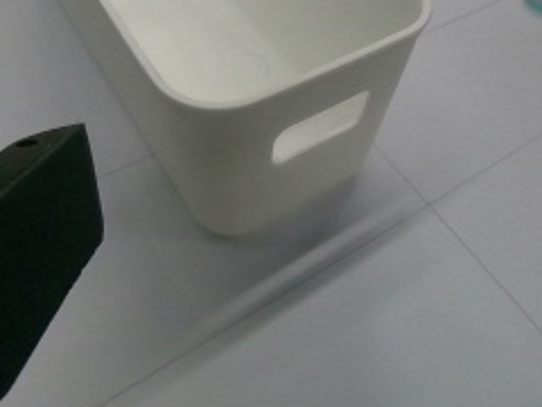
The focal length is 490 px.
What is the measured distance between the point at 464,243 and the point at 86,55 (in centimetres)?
22.1

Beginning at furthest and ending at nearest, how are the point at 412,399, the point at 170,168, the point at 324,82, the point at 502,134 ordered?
1. the point at 502,134
2. the point at 170,168
3. the point at 412,399
4. the point at 324,82

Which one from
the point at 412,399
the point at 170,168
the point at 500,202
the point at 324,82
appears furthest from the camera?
the point at 500,202

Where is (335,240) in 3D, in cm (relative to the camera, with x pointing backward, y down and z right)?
(-21.8, 1.6, 2.9)

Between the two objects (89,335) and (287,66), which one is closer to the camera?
(89,335)

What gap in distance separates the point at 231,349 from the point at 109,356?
4.6 centimetres

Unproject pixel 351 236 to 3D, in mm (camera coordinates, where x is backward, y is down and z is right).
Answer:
(-219, 15, 36)

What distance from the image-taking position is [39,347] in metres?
0.194

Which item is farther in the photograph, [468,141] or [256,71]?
[256,71]

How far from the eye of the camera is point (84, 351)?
19.3cm

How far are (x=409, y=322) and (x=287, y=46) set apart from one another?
15.4cm

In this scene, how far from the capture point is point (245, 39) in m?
0.280

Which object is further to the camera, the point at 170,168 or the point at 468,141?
the point at 468,141

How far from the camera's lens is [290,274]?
0.687 ft

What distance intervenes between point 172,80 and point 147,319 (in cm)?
13.0

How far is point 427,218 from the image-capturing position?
0.224m

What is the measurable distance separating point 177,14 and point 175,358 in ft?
0.650

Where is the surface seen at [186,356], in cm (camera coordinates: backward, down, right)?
(-19.2, 5.8, -3.2)

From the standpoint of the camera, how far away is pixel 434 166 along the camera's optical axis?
0.785 ft

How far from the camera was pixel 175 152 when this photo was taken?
171 millimetres

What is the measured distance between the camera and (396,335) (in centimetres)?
19.7

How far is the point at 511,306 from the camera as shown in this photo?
8.00 inches

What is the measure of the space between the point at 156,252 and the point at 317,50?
0.120 m
